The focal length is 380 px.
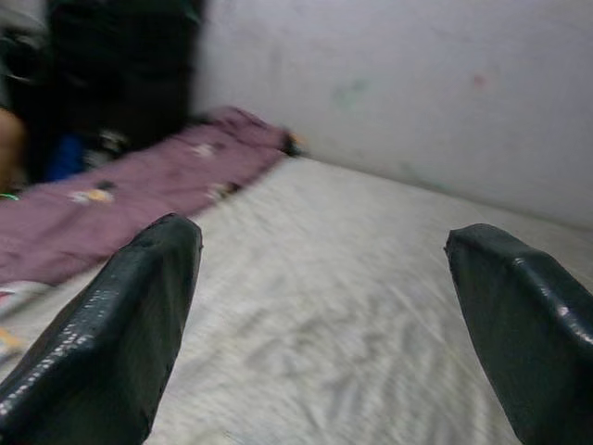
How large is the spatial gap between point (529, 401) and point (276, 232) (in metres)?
0.888

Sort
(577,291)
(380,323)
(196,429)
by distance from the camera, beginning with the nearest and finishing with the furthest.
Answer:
(577,291)
(196,429)
(380,323)

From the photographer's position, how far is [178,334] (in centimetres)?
8.7

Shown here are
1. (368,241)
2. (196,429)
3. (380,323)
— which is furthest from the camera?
(368,241)

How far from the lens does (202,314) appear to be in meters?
0.674

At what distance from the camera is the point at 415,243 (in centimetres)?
98.3

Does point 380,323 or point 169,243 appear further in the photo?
point 380,323

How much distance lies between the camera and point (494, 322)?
8.1 centimetres

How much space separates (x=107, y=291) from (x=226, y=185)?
1064 mm

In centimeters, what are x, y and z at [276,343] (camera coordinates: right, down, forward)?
(-3.1, 20.9, 63.3)

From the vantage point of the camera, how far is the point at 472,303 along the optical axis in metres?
0.091

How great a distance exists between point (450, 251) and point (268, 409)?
0.499 metres

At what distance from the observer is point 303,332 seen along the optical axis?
0.661 meters

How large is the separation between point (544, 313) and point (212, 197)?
3.367 feet

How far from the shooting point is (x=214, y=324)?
2.152 ft

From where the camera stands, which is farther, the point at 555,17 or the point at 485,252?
the point at 555,17

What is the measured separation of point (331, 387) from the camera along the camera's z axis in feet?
1.864

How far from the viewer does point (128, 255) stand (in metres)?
0.073

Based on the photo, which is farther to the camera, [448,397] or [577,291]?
[448,397]

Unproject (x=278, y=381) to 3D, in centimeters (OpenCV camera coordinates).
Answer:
(-2.5, 24.4, 56.6)

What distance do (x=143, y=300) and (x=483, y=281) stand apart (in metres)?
0.071

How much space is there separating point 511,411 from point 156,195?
1019 mm

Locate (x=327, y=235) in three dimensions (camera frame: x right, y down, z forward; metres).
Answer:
(0.083, 0.044, 0.967)
